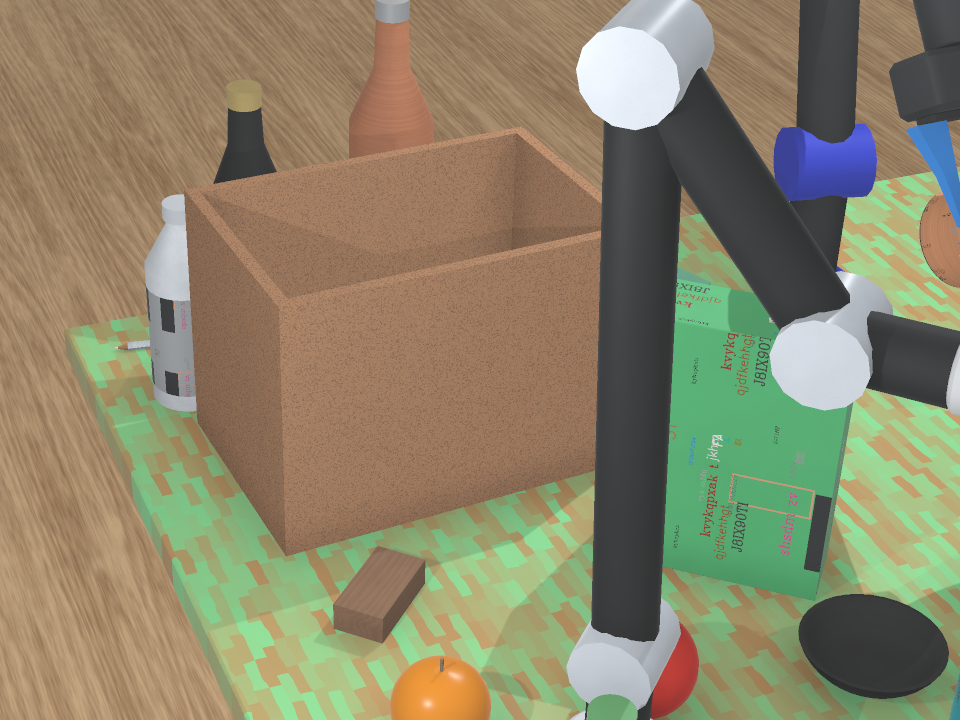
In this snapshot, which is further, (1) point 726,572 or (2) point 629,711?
(1) point 726,572

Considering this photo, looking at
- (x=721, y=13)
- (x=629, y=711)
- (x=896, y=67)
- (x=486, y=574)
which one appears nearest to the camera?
(x=629, y=711)

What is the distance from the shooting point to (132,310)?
3.48m

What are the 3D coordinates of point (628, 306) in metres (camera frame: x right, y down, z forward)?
(0.081, -0.029, 0.996)

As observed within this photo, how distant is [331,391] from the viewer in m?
1.33

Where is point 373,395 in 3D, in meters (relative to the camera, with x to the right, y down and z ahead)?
(-0.079, 0.026, 1.355)

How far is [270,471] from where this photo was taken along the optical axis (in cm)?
138.1

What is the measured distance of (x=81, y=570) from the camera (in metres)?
2.82

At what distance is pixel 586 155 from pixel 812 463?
2874 mm

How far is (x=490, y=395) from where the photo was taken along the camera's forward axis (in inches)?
55.45

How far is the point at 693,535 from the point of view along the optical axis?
1.37m

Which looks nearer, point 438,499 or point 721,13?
point 438,499

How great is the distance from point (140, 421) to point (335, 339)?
30.0cm

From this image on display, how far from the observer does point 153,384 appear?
1.57m

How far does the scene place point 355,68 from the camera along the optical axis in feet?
14.79

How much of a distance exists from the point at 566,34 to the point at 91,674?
2.61 metres

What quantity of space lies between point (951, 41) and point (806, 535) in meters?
0.37
